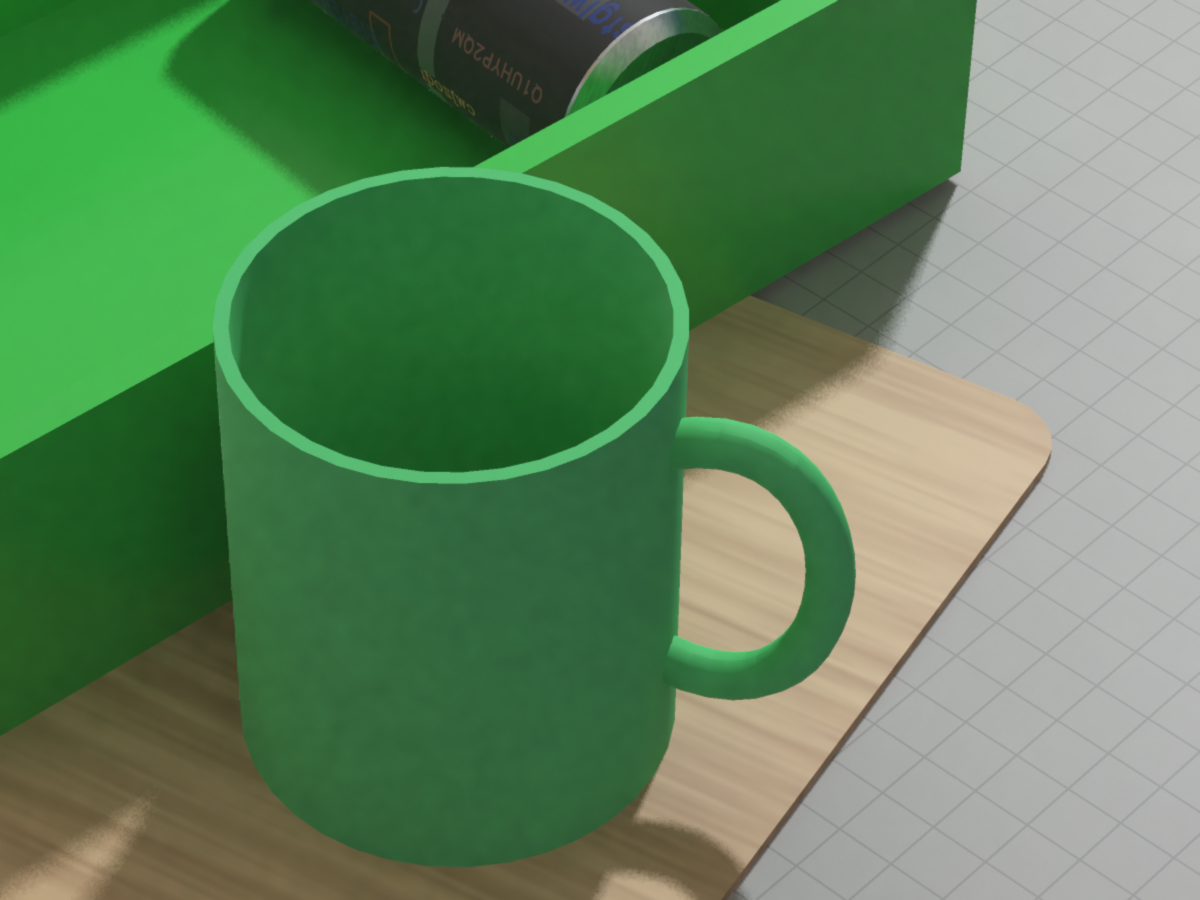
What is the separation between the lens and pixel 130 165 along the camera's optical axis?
97.1 centimetres

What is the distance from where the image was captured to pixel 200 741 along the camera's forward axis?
2.754 ft

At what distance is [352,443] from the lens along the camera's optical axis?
84.7cm

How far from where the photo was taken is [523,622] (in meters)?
0.77

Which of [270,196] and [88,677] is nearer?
[88,677]

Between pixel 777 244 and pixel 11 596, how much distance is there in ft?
0.71

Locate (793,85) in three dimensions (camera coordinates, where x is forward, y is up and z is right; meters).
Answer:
(0.910, 0.083, 0.044)

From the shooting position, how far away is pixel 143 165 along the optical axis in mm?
971

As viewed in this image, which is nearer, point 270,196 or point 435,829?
point 435,829

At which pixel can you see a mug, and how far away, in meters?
(483, 589), 0.761 meters

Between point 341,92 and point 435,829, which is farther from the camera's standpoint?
point 341,92

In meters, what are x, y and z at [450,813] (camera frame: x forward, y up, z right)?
(0.804, -0.073, -0.030)

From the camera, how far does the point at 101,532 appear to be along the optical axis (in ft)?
2.71

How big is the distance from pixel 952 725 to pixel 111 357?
215 mm

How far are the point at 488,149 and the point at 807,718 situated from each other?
0.648ft

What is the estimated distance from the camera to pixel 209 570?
2.816 ft

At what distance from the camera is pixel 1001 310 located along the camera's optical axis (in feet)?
3.10

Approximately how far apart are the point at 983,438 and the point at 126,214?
21.2cm
